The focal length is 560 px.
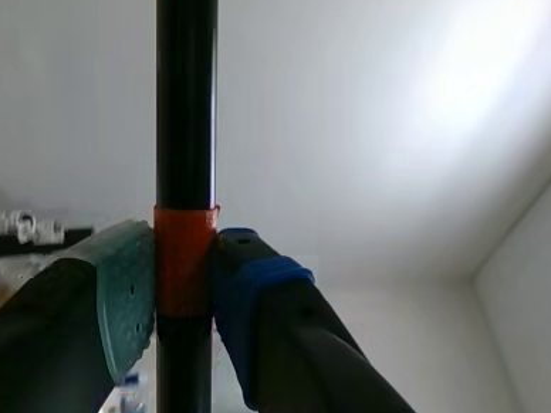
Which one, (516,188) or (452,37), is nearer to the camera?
(452,37)

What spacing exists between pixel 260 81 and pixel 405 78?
436 millimetres

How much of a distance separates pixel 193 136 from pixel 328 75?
156.8 centimetres

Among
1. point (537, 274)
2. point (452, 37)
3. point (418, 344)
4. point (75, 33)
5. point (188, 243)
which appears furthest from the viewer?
point (418, 344)

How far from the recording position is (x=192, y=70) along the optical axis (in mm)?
108

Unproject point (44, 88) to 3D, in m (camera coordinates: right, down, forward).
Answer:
(-0.632, -0.323, 1.490)

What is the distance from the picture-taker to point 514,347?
9.061ft

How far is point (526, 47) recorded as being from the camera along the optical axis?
1.674m

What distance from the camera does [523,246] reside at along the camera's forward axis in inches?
101.69

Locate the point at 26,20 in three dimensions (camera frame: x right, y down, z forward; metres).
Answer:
(-0.607, -0.454, 1.326)

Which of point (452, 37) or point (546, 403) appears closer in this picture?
point (452, 37)

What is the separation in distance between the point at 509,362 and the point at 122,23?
246.0 centimetres

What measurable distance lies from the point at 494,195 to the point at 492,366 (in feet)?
3.450

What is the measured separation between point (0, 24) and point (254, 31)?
628mm

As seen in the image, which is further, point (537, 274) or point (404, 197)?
point (537, 274)

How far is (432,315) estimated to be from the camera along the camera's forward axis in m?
2.960

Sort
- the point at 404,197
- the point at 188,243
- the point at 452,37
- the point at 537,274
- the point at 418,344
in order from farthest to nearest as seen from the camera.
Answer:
the point at 418,344 > the point at 537,274 > the point at 404,197 > the point at 452,37 > the point at 188,243

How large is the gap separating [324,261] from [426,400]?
0.885m

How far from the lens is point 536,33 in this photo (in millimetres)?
1633

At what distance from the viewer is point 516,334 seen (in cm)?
273.4

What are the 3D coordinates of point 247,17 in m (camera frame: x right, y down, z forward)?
(-0.071, -0.475, 1.415)

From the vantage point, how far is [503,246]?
2720 millimetres

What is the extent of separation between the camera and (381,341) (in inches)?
111.72
